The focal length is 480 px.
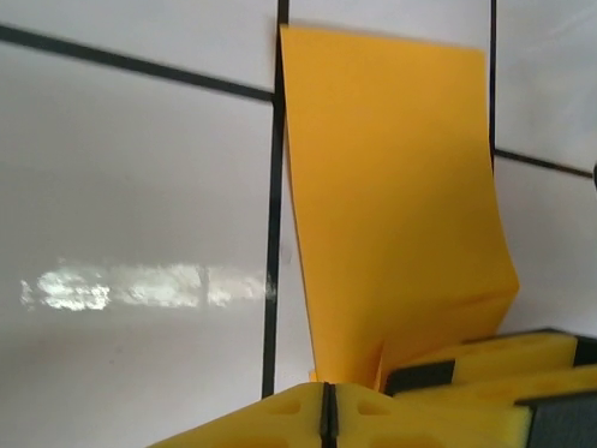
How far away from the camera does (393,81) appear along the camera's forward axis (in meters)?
0.162

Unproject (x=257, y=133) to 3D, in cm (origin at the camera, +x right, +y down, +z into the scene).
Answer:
(-1.1, -2.5, 13.4)

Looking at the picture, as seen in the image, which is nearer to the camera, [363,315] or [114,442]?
[114,442]

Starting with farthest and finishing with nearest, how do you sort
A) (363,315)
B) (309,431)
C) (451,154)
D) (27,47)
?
(451,154)
(363,315)
(27,47)
(309,431)

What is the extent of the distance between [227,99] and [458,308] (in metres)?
0.113

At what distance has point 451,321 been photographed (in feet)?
0.571

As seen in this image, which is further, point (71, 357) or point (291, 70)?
point (291, 70)

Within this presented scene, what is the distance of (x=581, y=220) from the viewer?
22.9cm

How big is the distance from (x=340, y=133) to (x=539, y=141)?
115mm

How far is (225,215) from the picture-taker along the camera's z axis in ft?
0.421

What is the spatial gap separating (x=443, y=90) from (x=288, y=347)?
11.0 cm

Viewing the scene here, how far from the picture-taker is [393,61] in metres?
0.162

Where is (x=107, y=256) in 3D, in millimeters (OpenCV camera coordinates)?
(-44, 8, 112)

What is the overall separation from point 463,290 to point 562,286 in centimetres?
7.5

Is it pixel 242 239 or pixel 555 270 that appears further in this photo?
pixel 555 270

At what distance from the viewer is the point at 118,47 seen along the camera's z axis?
115 millimetres

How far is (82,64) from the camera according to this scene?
11.1 cm

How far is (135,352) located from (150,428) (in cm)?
1.9

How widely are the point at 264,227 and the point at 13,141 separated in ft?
0.205

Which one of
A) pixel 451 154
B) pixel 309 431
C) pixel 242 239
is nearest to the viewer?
pixel 309 431

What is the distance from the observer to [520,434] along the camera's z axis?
0.097 meters

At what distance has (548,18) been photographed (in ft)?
0.709

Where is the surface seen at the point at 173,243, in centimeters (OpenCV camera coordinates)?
(-3.1, 0.5, 12.1)
